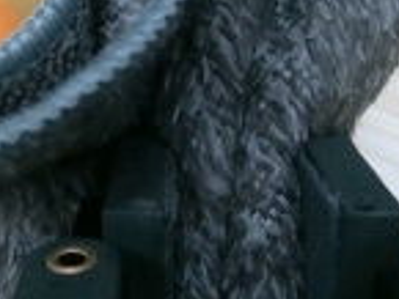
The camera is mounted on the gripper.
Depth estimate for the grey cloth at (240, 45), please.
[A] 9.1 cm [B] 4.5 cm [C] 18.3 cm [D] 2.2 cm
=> A
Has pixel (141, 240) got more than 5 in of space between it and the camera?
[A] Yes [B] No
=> B
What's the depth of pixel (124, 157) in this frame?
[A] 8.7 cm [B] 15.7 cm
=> A
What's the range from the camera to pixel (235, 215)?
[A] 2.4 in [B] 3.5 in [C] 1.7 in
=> B
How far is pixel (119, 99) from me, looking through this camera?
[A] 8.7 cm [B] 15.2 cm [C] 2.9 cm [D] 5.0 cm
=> A
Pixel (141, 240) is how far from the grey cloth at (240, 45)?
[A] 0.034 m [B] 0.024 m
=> A
